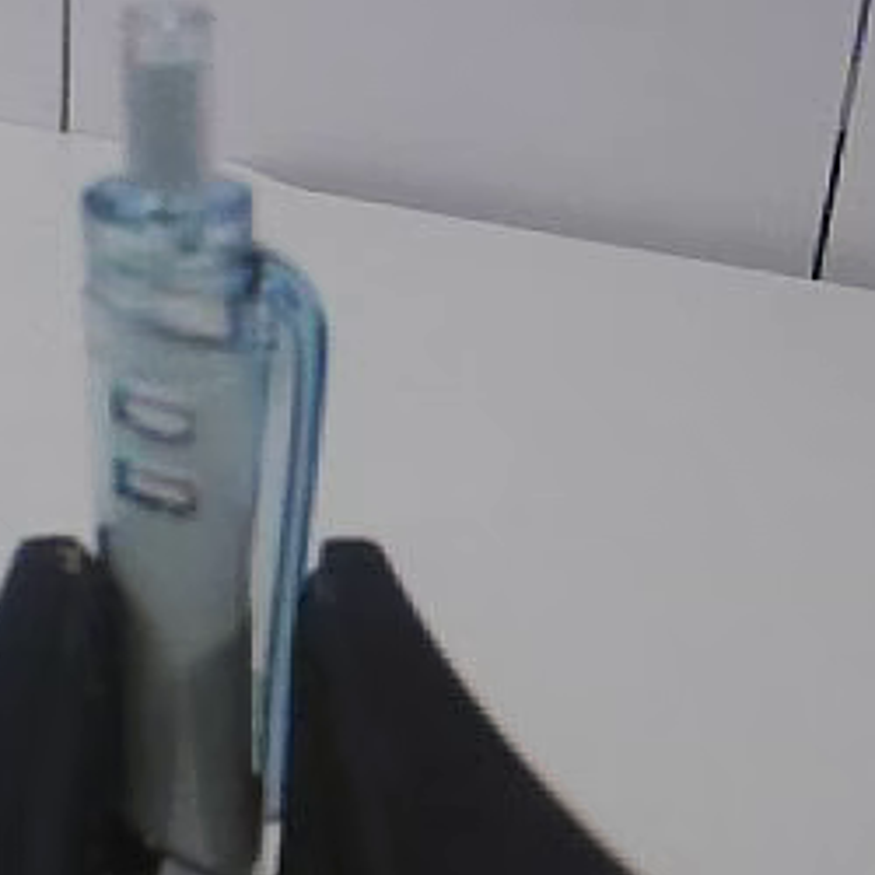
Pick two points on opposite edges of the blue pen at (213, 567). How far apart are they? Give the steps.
Physical size ≈ 1.3 cm
Opposite edges: (115, 571), (304, 565)
Size in pixels = √((304 - 115)² + (571 - 565)²) = 189 px
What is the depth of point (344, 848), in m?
0.084
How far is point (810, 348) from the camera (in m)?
0.731
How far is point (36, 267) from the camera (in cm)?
79.1
